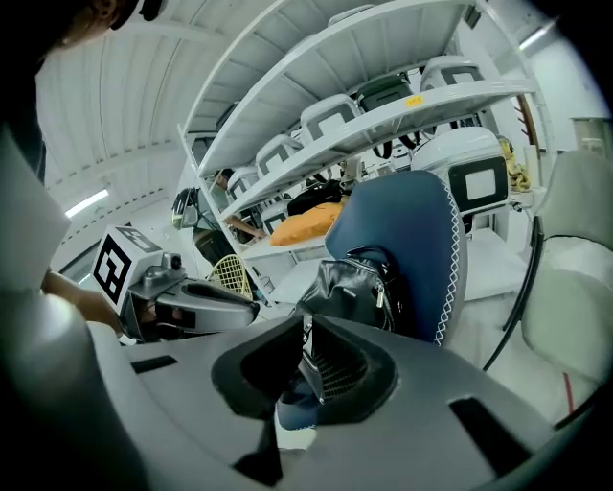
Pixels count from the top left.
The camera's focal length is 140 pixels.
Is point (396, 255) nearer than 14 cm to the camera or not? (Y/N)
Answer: N
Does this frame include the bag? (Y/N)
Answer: Y
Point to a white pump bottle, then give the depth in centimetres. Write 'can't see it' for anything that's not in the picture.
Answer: can't see it
